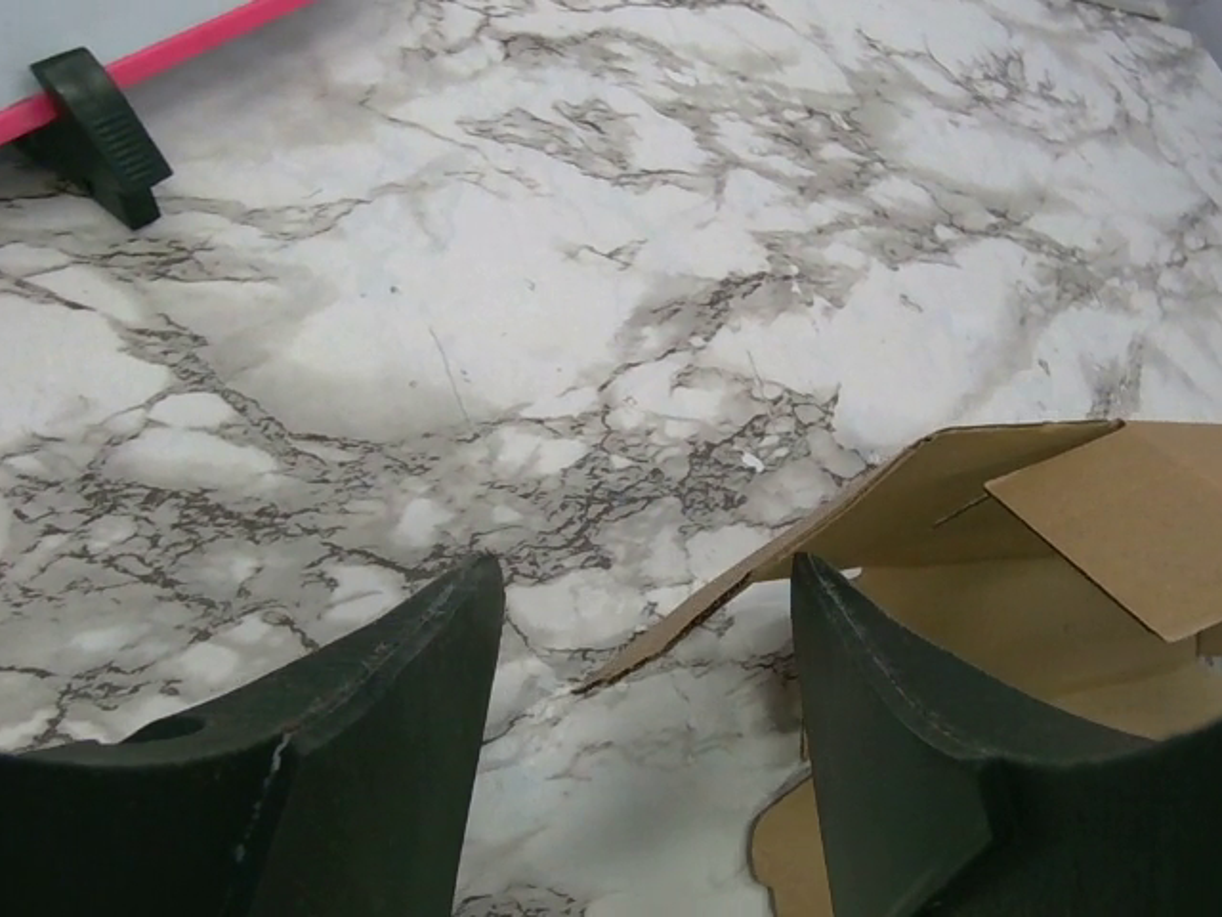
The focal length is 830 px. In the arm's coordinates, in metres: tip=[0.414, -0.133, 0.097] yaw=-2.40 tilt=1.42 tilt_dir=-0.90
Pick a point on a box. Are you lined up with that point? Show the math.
Box: at (1117, 539)
Going straight down, the gripper lands at: (516, 685)
Gap right in the picture: about 0.080 m
Gap up in the picture: about 0.006 m
Picture right, in the arm's axes = (cos(yaw), sin(yaw)) = (cos(-2.40), sin(-2.40)) = (-0.737, -0.675)
Picture up, in the arm's axes = (-sin(yaw), cos(yaw)) = (0.675, -0.737)
Move = gap right * picture right + gap up * picture up = 0.080 * (-0.737, -0.675) + 0.006 * (0.675, -0.737) = (-0.055, -0.058) m
Goal = tip + move = (0.414, -0.133) + (-0.055, -0.058) = (0.359, -0.191) m
Length of the move = sqrt((-0.055)^2 + (-0.058)^2) = 0.080 m
Lined up (within 0.02 m)? 0.080 >= 0.02, so no
